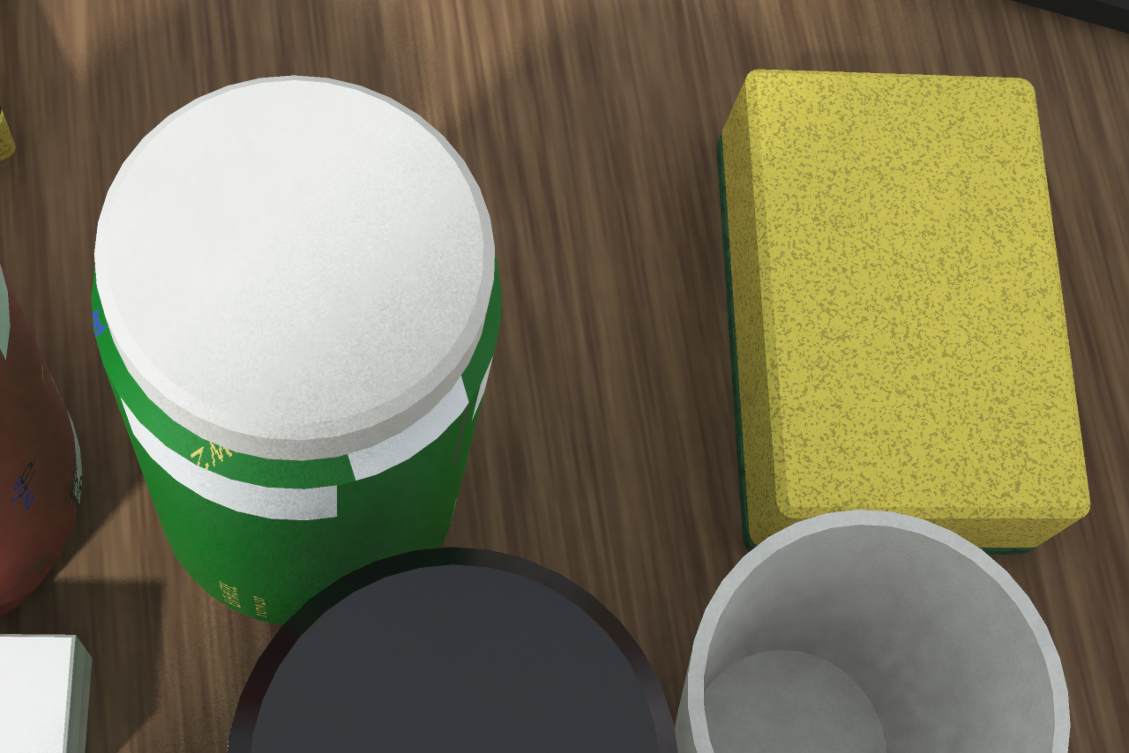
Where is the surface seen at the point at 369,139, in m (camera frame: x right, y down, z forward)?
(-0.032, -0.038, 0.285)

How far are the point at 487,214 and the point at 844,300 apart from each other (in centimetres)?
13.8

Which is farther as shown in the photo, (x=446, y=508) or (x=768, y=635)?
(x=768, y=635)

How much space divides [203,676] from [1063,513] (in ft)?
0.637

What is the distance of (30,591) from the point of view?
1.262 feet

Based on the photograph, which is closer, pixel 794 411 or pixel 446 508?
pixel 446 508

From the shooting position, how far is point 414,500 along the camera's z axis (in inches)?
12.59

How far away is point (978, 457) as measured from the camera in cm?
39.1

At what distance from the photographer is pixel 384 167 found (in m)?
0.284

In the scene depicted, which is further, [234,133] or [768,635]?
[768,635]

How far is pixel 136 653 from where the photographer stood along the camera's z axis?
1.280 ft

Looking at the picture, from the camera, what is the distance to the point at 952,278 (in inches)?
15.93

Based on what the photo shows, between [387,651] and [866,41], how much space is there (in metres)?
0.249

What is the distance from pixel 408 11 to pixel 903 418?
16.7 cm

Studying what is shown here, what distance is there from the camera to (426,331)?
27.5 cm

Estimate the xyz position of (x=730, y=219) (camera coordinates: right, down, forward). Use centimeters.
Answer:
(4.1, -3.8, 43.2)

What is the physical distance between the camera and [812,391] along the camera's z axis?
0.391 m
